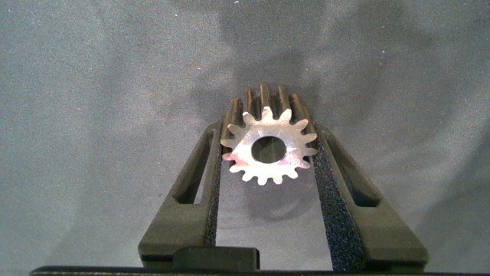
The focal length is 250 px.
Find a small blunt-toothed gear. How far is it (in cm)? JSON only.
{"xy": [268, 133], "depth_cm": 10.0}
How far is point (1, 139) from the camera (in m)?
0.136
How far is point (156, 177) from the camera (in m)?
0.149
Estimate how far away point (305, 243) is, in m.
0.185
